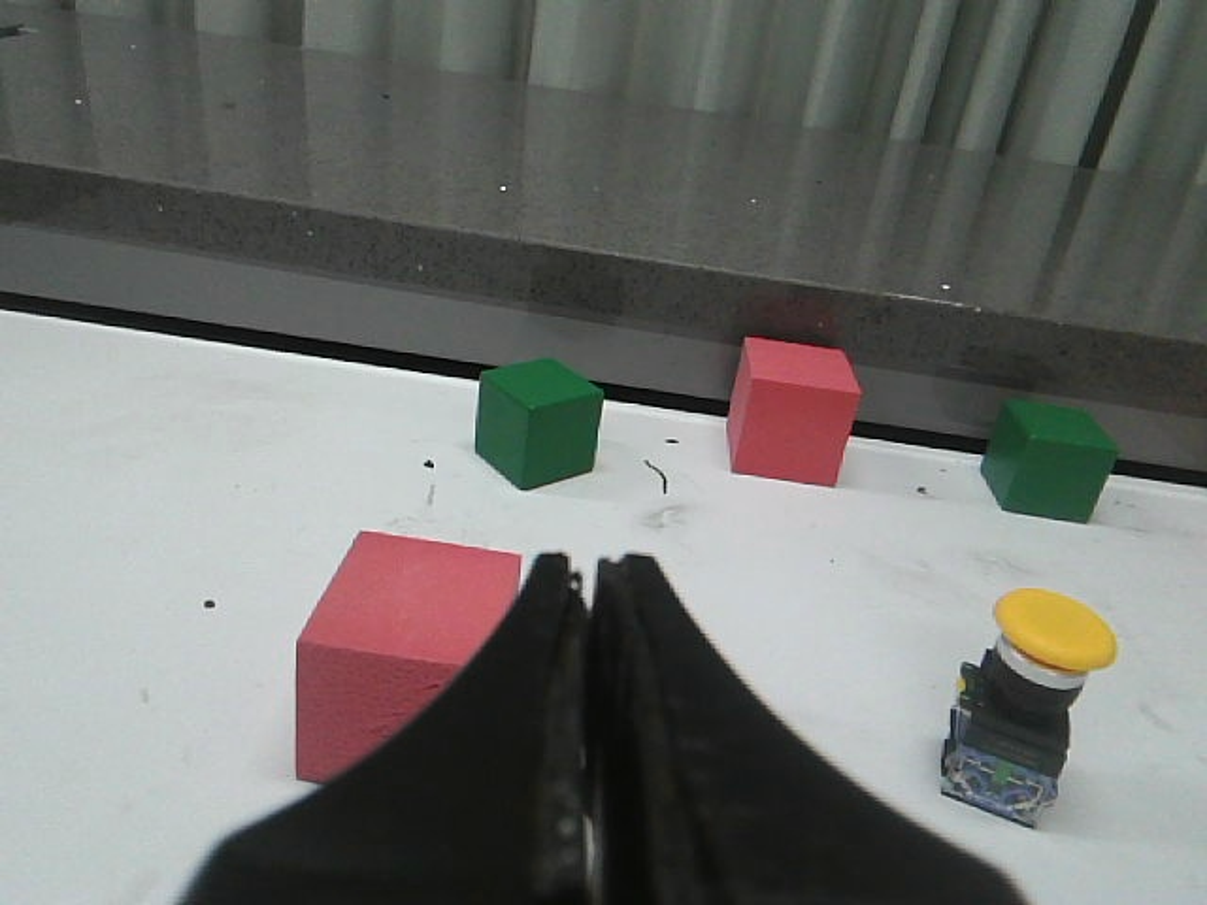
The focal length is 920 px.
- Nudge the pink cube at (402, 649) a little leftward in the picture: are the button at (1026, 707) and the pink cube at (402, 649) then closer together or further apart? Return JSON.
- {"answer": "further apart"}
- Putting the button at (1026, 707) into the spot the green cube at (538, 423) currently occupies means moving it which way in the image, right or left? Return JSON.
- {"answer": "left"}
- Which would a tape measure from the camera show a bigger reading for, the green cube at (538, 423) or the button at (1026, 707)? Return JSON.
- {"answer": "the green cube"}
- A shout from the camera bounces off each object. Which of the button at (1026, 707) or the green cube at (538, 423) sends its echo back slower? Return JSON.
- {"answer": "the green cube"}
